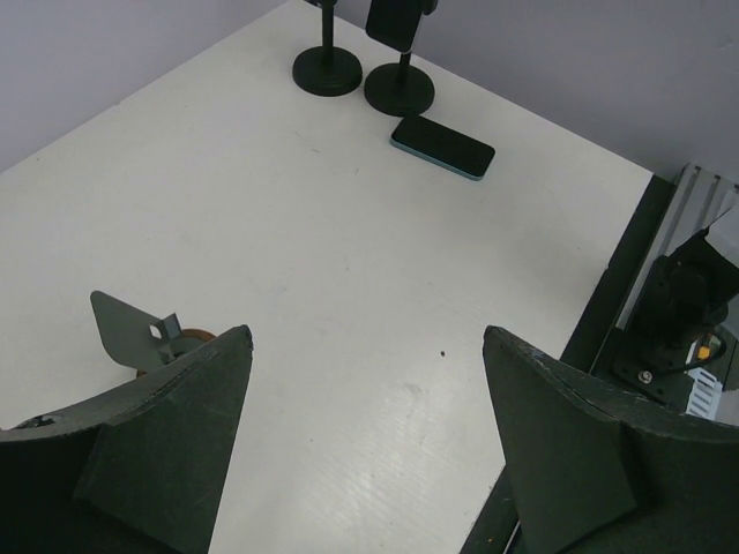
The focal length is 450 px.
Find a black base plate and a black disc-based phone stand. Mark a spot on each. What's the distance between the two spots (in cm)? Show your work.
Black base plate: pixel (394, 98), depth ≈ 68.5 cm
Black disc-based phone stand: pixel (327, 69), depth ≈ 71.0 cm
Difference across the image ≈ 11.8 cm
Depth difference = 71.0 - 68.5 = 2.5 cm
Straight-line distance = sqrt(difference across the image^2 + depth difference^2) = sqrt(11.8^2 + 2.5^2) = 12.1 cm
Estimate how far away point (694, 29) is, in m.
0.574
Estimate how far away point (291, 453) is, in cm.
43.4
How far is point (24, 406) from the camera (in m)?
0.435
